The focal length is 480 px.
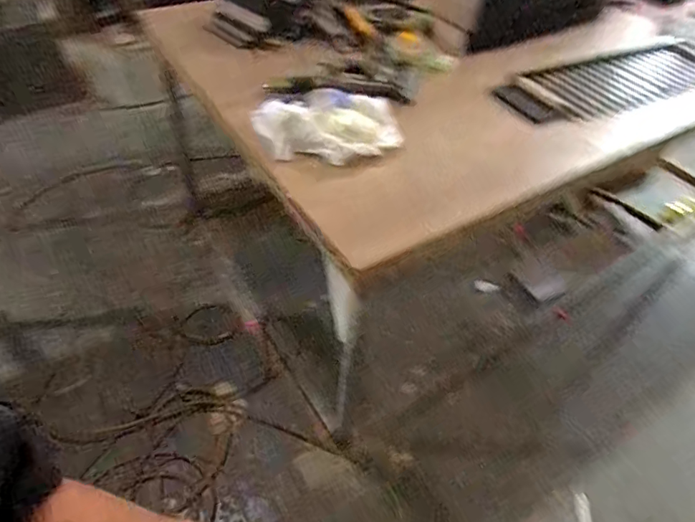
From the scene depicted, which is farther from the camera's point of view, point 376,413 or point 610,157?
point 376,413

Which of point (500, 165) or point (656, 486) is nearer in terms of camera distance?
point (500, 165)

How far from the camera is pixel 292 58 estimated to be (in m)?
1.345

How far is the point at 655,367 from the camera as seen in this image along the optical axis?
2142 mm

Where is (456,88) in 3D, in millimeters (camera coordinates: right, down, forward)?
(298, -473, 1331)

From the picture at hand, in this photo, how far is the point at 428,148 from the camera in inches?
43.95

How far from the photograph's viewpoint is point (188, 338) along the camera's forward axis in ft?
5.626

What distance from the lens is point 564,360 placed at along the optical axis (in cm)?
173.9

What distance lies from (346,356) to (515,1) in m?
1.301

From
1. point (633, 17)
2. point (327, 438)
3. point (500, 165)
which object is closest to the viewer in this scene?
point (500, 165)

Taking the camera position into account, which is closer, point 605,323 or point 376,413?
point 376,413

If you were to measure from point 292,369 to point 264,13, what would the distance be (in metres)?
1.116

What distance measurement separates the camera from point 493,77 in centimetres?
135.1

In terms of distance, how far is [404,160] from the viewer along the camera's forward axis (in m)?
1.096

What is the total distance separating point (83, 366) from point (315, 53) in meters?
1.210

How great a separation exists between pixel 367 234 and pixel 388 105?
1.054 feet

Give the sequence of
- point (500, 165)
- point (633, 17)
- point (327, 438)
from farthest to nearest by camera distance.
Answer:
1. point (633, 17)
2. point (327, 438)
3. point (500, 165)

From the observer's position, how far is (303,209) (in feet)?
3.795

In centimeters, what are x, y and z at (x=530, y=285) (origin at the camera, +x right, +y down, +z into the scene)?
(77.2, 10.4, 204.6)

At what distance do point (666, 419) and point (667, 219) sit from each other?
1.135 m

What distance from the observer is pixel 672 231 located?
7.486 feet

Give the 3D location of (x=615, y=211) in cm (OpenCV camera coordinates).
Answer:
(133.9, -24.8, 241.9)

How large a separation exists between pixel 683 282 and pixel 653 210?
0.540 m
